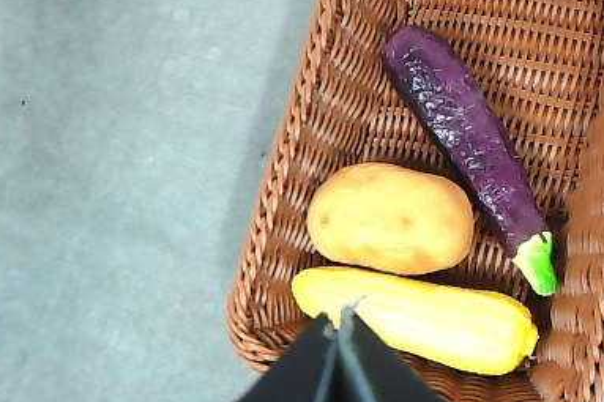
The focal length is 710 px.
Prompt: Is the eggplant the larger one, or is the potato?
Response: I think the eggplant.

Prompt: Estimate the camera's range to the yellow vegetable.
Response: Somewhere near 0.369 meters.

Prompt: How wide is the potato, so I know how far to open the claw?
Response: Roughly 0.055 meters.

